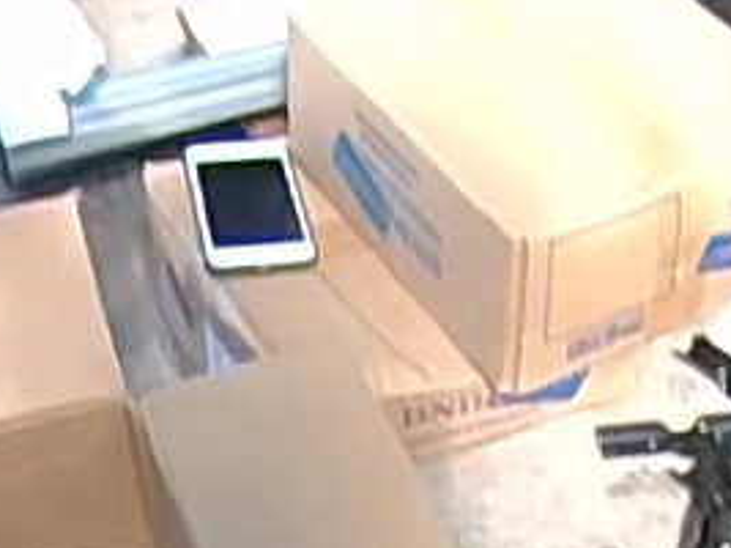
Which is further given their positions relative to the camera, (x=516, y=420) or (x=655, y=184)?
(x=516, y=420)

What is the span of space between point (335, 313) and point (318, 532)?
0.242 metres

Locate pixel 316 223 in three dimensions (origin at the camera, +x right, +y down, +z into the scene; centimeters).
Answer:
(-3.6, -3.8, 122.8)

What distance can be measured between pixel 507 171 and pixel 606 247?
80 mm

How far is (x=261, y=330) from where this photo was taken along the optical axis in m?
1.100

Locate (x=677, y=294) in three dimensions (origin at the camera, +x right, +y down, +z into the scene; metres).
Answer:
(0.215, 0.014, 1.106)

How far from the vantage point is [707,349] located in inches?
49.36

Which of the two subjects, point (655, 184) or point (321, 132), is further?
point (321, 132)

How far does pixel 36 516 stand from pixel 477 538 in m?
0.289

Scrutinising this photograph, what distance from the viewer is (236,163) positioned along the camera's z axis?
126.9 cm

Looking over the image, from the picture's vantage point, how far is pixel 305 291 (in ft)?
3.745

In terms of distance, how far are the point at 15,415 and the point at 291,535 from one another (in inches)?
8.44

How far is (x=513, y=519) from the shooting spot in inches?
44.35

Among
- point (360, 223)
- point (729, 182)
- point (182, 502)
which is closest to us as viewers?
point (182, 502)

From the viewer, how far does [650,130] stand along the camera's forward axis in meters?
1.055

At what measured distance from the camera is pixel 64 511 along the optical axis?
1.076 metres

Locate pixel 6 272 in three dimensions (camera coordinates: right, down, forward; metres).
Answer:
(-0.225, 0.000, 1.058)

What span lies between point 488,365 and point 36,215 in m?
0.307

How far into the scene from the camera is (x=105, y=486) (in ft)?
3.528

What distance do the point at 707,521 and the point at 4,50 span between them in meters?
0.644

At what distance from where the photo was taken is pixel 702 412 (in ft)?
3.968

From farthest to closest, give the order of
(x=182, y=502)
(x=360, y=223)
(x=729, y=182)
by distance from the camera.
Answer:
(x=360, y=223)
(x=729, y=182)
(x=182, y=502)

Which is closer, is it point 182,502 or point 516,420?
point 182,502
